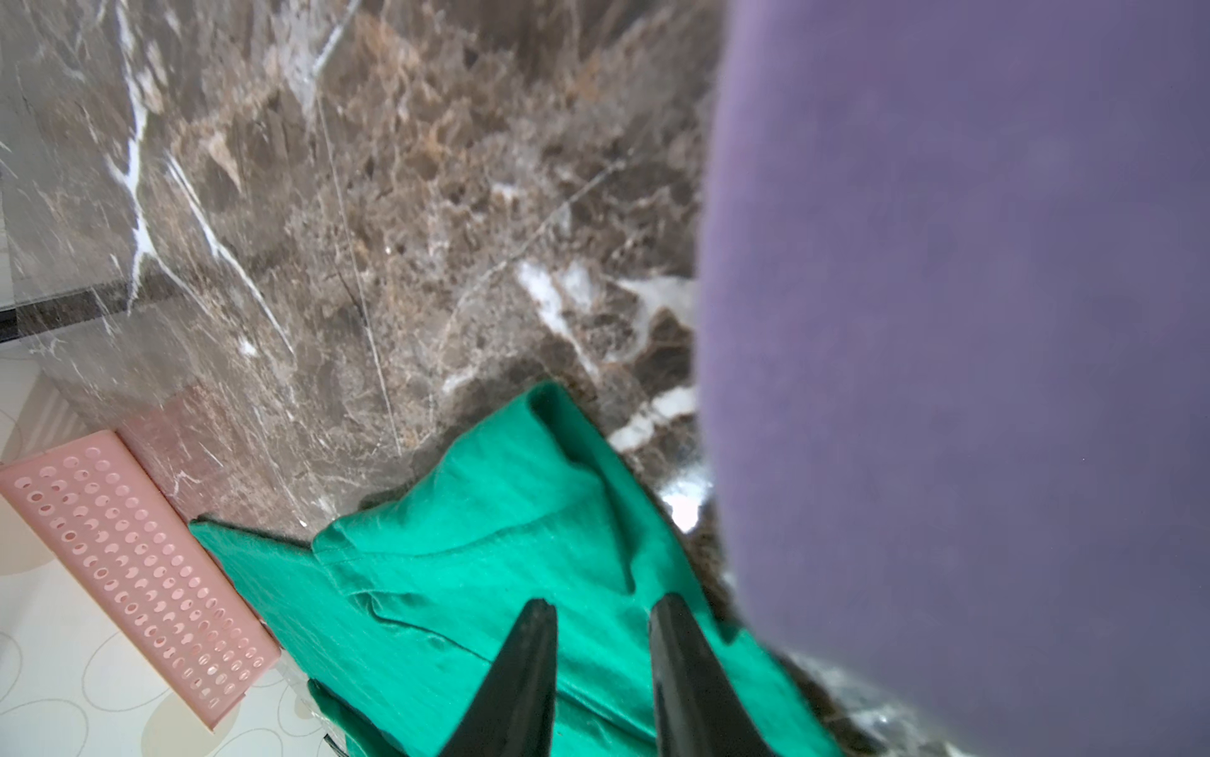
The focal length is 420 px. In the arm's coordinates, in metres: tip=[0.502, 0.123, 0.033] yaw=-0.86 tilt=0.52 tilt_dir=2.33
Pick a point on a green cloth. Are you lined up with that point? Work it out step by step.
Green cloth: at (392, 608)
Going straight down, the gripper lands at: (628, 577)
Offset right in the picture ≈ -0.117 m
Offset up in the picture ≈ -0.090 m
Picture right, in the arm's axes = (cos(yaw), sin(yaw)) = (cos(-0.86), sin(-0.86)) = (0.652, -0.758)
Picture up, in the arm's axes = (-sin(yaw), cos(yaw)) = (0.758, 0.652)
Move = offset right × picture right + offset up × picture up = -0.117 × (0.652, -0.758) + (-0.090) × (0.758, 0.652) = (-0.145, 0.030) m
Goal = tip + move = (0.502, 0.123) + (-0.145, 0.030) = (0.357, 0.153) m
Length of the move = √((-0.145)² + 0.030²) = 0.148 m
Lined up (within 0.02 m)? 0.148 ≥ 0.02, so no
